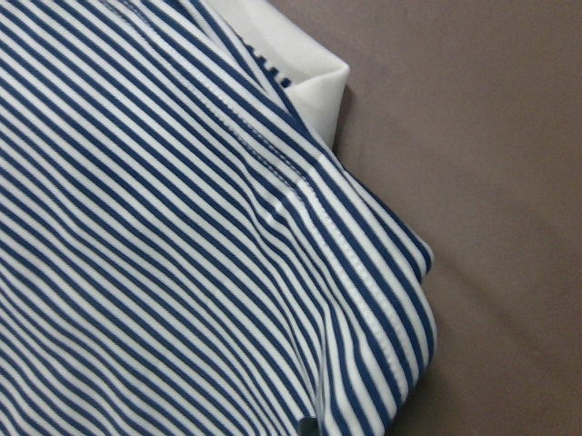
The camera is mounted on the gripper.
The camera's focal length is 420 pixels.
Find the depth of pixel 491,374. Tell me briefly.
The camera depth at pixel 491,374 is 17.5cm.
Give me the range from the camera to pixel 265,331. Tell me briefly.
The estimated depth of pixel 265,331 from the camera is 18.0cm.
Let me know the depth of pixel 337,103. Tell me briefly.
The range from the camera to pixel 337,103 is 17.7cm.
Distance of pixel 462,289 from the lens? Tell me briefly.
Pixel 462,289 has a depth from the camera of 17.6cm.
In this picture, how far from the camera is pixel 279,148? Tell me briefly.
Looking through the camera, pixel 279,148 is about 16.9cm away.
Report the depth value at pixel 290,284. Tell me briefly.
Pixel 290,284 appears at a camera distance of 17.1cm.
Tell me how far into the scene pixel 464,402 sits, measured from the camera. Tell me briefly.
The camera is separated from pixel 464,402 by 17.5cm.
